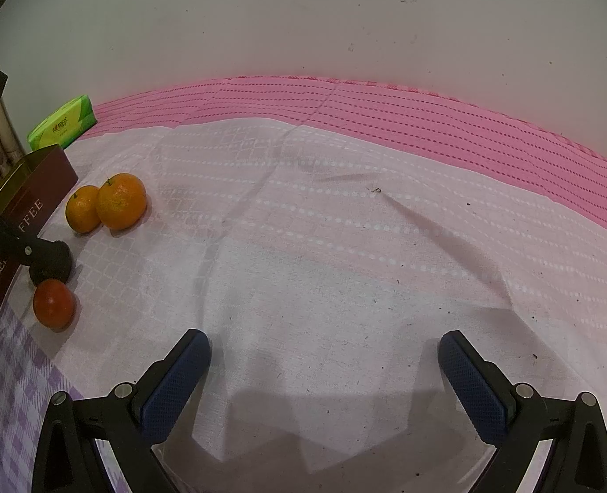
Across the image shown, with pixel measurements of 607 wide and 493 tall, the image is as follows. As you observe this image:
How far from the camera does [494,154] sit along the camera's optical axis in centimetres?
19.9

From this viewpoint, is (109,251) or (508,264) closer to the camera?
(508,264)

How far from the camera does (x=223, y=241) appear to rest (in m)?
0.15

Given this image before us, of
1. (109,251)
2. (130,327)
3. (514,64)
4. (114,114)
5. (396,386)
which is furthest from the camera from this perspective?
(114,114)

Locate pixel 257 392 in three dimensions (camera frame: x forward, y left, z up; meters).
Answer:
(0.098, 0.020, -0.059)

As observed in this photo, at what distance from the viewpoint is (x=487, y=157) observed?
196mm

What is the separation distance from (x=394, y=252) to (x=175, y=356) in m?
0.11

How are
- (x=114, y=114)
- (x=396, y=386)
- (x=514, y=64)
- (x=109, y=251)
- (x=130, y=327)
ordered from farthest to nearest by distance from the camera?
1. (x=114, y=114)
2. (x=514, y=64)
3. (x=109, y=251)
4. (x=130, y=327)
5. (x=396, y=386)

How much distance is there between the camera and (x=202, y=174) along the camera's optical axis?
0.19 metres

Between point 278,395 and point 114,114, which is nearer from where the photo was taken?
point 278,395

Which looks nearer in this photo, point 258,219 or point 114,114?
point 258,219

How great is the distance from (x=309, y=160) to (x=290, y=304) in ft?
0.35

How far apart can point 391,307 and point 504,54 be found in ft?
1.10

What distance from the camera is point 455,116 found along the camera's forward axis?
0.780ft

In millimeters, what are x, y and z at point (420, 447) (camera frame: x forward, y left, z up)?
(78, -44, -79)

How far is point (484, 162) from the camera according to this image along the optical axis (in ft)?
0.63

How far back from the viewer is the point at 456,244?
0.13m

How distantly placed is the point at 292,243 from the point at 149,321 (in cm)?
8.7

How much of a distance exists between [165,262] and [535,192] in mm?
288

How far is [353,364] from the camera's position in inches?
4.05

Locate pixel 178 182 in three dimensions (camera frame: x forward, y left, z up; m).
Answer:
(0.187, 0.095, 0.049)

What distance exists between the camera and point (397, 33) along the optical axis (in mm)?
233

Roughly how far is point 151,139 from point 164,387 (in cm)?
26.6
